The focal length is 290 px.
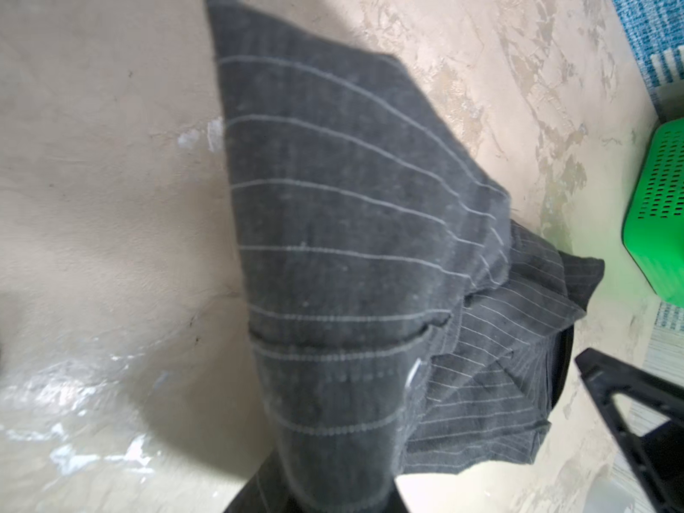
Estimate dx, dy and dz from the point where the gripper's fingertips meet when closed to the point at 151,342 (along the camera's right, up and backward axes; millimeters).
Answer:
(-98, 7, -54)

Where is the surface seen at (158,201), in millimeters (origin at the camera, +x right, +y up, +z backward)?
(-90, 25, -141)

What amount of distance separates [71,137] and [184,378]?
120 mm

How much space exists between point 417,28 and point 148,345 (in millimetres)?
253

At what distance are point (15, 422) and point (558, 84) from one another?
0.474 m

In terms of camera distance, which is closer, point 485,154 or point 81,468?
point 81,468

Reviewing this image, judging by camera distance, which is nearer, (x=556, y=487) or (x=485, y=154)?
(x=485, y=154)

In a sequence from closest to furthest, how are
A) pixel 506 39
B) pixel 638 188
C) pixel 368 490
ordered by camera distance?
pixel 368 490
pixel 506 39
pixel 638 188

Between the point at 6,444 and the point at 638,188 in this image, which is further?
the point at 638,188

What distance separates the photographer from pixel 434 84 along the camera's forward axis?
0.215 m

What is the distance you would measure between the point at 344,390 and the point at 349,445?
12 millimetres

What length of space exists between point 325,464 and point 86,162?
0.149 metres

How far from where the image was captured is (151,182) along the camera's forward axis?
139 millimetres

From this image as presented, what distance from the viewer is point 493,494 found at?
352 mm

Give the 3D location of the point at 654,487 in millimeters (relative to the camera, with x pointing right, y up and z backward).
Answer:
(171, -117, -159)

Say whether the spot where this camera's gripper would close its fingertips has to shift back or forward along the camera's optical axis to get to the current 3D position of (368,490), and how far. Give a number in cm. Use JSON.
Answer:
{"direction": "back", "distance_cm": 3.5}

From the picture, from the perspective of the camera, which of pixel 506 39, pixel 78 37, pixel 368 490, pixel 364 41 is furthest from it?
pixel 506 39

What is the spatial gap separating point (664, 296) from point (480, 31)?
64.3 cm

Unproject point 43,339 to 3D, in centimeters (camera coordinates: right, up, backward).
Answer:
(-13.2, -3.4, -12.8)

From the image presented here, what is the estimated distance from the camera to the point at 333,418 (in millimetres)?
79

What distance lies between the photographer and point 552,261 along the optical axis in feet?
0.941

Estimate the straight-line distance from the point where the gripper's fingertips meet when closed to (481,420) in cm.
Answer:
23.9

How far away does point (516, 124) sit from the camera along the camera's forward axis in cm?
27.1

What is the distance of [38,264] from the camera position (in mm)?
124

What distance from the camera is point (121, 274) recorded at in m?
0.138

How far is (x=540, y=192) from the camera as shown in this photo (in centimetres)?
30.9

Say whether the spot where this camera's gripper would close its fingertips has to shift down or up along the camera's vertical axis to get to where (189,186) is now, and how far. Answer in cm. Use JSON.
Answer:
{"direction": "up", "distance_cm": 8.2}
